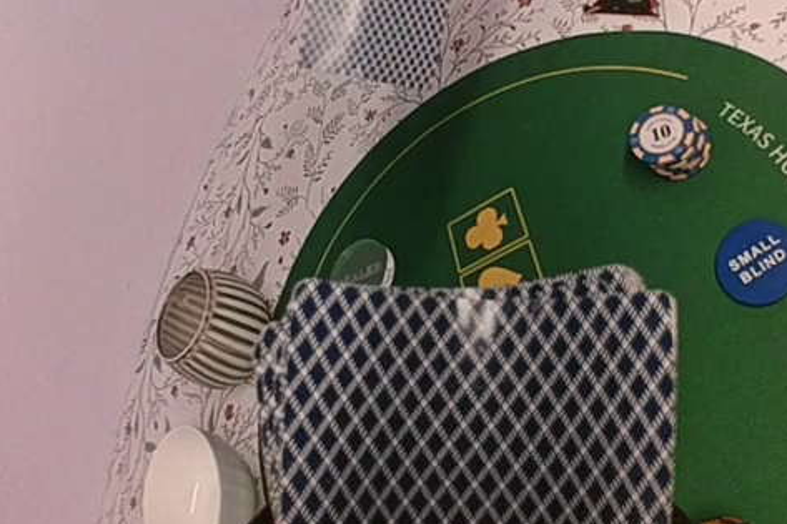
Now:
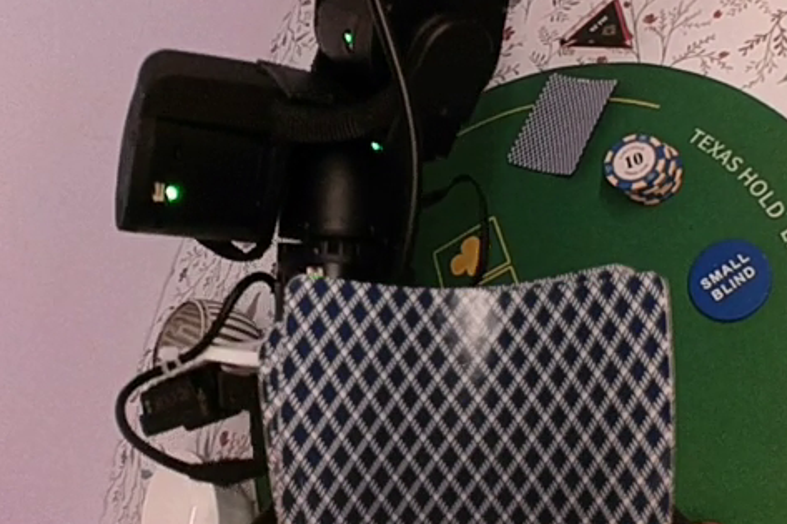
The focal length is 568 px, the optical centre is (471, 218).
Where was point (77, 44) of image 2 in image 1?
[83, 8]
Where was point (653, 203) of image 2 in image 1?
[680, 179]
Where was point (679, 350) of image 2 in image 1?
[704, 336]
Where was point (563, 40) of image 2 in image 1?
[586, 7]
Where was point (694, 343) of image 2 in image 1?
[720, 328]
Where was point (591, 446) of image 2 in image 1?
moved
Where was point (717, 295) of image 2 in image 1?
[746, 277]
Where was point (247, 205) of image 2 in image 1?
moved
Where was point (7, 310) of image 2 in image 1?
[10, 280]
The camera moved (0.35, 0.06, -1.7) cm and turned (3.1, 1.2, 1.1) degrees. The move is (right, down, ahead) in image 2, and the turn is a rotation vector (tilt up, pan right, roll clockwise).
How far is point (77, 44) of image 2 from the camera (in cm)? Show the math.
In image 1: (83, 8)
Lens distortion: too large to triangulate
Depth by eye ≈ 55.9 cm
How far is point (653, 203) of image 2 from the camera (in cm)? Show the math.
In image 1: (680, 179)
Lens distortion: too large to triangulate
Depth by eye ≈ 34.3 cm
